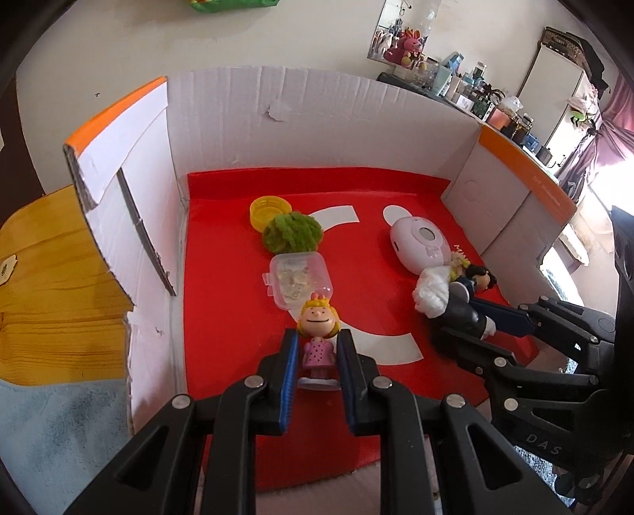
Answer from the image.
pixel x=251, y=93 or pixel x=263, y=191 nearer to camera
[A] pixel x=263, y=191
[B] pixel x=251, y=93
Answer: [B] pixel x=251, y=93
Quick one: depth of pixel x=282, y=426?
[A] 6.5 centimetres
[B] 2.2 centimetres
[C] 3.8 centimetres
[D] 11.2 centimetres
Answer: [A] 6.5 centimetres
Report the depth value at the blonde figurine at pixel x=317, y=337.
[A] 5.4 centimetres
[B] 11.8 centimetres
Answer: [B] 11.8 centimetres
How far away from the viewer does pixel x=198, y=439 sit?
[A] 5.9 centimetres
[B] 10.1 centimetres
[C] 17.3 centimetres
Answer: [A] 5.9 centimetres
